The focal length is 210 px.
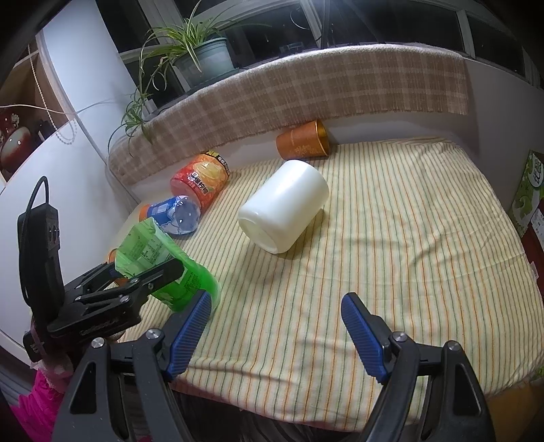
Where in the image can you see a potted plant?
(200, 58)

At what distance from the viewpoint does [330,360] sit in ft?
0.51

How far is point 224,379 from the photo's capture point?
6.65 inches

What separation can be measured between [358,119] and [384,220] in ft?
0.72

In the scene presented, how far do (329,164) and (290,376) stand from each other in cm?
32.0

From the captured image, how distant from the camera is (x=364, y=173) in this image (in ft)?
0.97

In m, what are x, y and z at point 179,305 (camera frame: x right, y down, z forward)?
(-0.098, 0.072, 0.192)

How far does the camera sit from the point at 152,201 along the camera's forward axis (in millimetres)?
536

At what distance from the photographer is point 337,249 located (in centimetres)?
22.8

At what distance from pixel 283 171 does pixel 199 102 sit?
0.27 meters

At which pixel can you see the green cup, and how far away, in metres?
(194, 281), 0.200 metres

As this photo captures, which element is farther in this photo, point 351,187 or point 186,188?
point 186,188

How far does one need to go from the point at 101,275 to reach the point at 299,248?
9.05 inches

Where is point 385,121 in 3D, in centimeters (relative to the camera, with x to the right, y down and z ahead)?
(21.1, -21.5, 31.1)

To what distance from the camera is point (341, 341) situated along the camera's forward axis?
0.16m

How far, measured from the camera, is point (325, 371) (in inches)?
5.93

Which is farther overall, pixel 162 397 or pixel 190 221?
pixel 190 221

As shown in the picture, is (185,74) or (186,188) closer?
(186,188)

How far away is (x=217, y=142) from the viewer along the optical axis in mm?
412
